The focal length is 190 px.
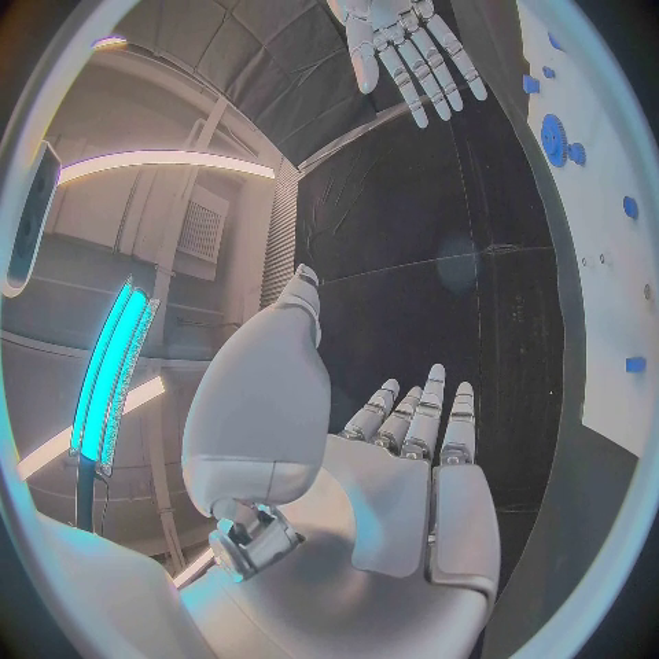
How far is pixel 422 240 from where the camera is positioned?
679 mm

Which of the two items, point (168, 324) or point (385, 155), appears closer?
point (385, 155)

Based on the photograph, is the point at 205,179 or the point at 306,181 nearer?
the point at 306,181

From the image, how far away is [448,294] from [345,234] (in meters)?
0.593

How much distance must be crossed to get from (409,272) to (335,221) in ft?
1.725

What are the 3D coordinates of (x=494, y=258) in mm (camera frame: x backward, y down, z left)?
(-481, -200, -564)

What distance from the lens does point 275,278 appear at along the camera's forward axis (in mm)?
1407

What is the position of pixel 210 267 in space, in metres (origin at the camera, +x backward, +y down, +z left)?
(-1.613, -0.517, 1.220)

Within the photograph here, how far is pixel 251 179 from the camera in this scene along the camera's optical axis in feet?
5.742

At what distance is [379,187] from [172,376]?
81.00 inches

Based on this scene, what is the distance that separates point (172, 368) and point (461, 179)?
230.7 cm

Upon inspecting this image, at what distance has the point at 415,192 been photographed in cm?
69.9

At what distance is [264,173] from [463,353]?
204.7 cm

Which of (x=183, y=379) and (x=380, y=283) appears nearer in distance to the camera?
(x=380, y=283)

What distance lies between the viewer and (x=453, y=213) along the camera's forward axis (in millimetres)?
585

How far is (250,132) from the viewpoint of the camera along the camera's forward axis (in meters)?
1.709

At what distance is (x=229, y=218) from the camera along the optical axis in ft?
5.692

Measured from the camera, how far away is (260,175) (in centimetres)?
157.9

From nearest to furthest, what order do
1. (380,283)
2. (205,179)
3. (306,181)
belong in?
(380,283)
(306,181)
(205,179)

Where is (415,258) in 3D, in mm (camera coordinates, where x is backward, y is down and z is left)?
(-698, -237, -341)

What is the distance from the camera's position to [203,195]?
4.797 feet

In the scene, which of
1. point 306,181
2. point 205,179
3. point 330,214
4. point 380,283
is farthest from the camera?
point 205,179

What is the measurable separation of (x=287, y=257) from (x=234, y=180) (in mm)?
1341
